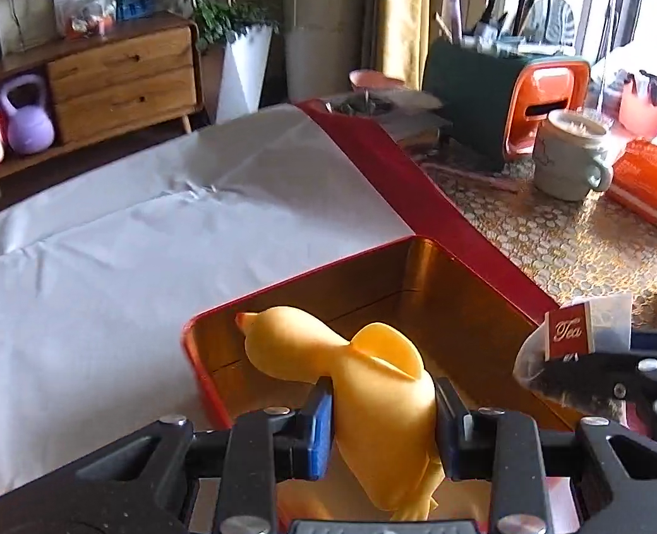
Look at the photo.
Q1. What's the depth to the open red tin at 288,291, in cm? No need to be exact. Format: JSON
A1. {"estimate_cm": 30}

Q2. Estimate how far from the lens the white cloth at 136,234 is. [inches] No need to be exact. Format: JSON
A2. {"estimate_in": 17}

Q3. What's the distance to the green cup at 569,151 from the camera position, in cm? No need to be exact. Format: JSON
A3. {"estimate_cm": 45}

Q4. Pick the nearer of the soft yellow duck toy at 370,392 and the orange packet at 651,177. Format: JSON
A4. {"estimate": "soft yellow duck toy"}

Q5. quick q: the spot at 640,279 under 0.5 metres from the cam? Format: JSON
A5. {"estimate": true}

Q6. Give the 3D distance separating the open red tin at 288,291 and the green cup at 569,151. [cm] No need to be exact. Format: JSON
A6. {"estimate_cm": 35}

